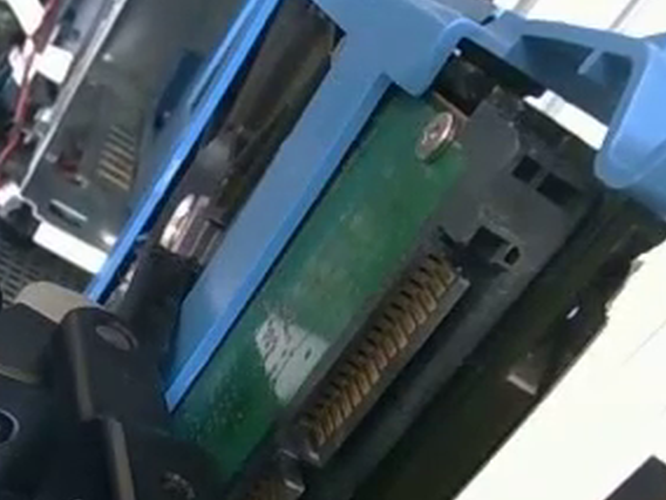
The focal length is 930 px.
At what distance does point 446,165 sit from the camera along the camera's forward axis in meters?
0.105

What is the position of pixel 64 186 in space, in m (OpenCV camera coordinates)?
(-0.078, -0.019, 0.268)

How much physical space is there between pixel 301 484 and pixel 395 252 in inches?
1.09

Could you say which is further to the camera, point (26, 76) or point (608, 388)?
point (608, 388)

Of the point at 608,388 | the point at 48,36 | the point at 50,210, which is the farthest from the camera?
the point at 608,388

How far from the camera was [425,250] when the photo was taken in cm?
10.0

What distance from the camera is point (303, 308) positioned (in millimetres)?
115

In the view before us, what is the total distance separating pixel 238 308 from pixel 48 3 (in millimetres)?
219

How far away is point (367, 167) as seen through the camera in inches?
4.67

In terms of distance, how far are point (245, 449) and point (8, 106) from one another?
255 millimetres

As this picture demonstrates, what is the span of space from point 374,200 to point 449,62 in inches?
0.70

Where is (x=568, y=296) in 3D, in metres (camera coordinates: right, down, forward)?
(0.023, 0.005, 0.095)

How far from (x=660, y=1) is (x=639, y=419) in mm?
206

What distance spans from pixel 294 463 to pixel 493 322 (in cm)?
2.7

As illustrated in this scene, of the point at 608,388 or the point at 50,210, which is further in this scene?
the point at 608,388

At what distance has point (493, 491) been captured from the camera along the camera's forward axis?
0.505 m

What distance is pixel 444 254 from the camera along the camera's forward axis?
0.326 feet

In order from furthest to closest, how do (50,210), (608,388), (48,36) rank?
(608,388) > (48,36) > (50,210)

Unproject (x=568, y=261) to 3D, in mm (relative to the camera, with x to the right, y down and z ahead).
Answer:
(22, 1, 94)

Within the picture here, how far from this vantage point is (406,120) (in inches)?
4.58

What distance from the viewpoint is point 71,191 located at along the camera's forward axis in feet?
0.878

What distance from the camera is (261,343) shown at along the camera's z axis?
11.9 cm
